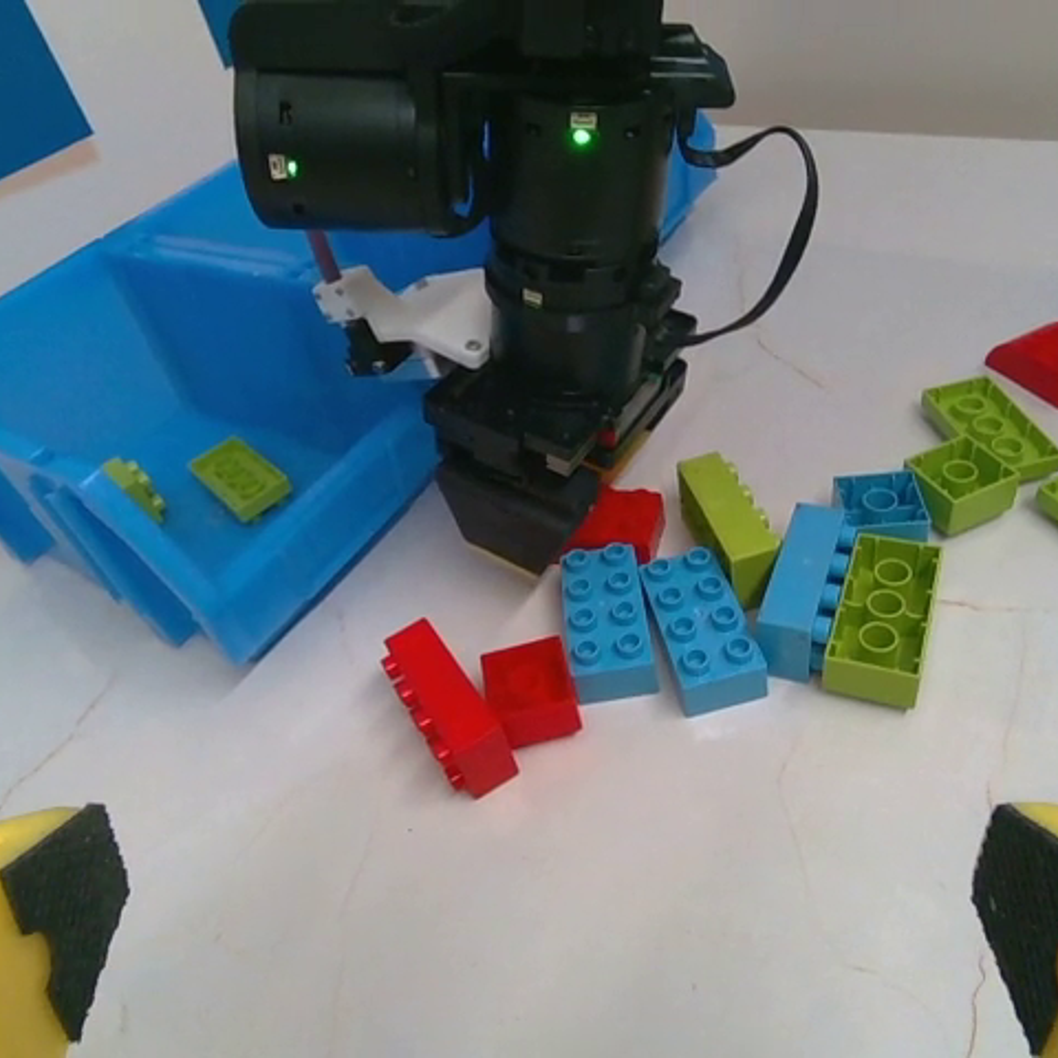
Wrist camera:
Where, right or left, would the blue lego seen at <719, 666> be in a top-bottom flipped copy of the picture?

Right

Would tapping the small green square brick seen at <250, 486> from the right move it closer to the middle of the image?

No

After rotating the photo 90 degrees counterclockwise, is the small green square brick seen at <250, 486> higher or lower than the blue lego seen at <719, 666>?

Lower

